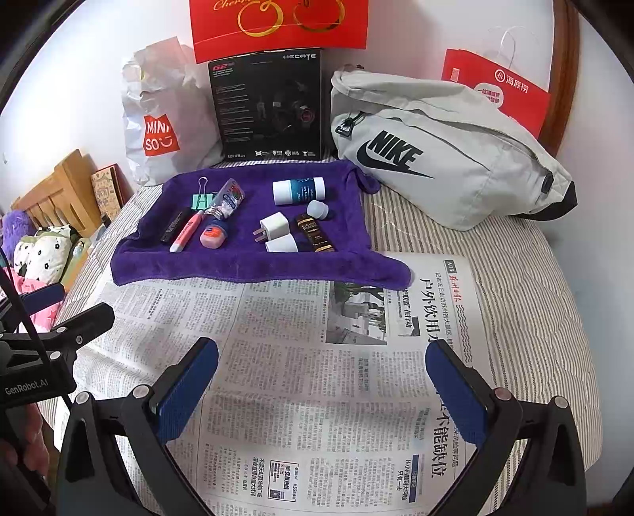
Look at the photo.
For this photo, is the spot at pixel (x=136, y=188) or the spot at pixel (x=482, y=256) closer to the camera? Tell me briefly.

Looks like the spot at pixel (x=482, y=256).

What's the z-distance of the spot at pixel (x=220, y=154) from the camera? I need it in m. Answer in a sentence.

It's about 0.457 m away.

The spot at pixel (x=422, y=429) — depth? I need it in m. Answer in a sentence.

The depth is 0.170 m.

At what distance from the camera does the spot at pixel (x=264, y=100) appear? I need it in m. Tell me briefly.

Roughly 0.361 m.

